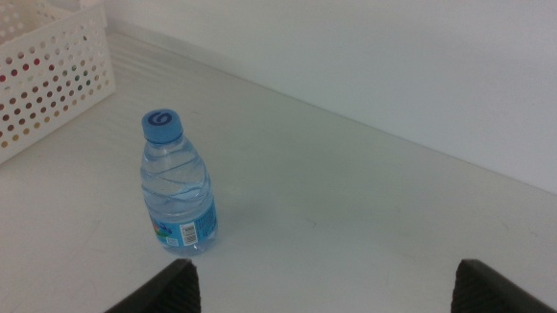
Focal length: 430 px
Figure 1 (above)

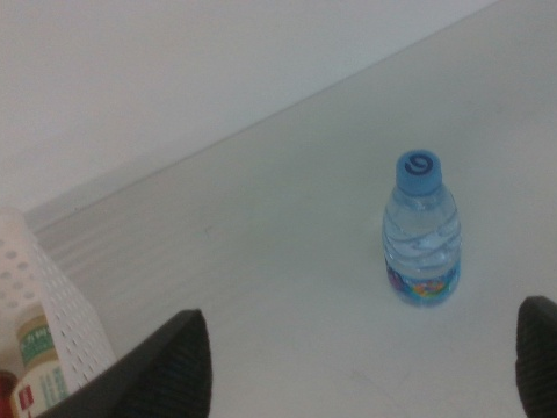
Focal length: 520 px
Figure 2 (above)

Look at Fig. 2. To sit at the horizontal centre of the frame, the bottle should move left.
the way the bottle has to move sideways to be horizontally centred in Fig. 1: right.
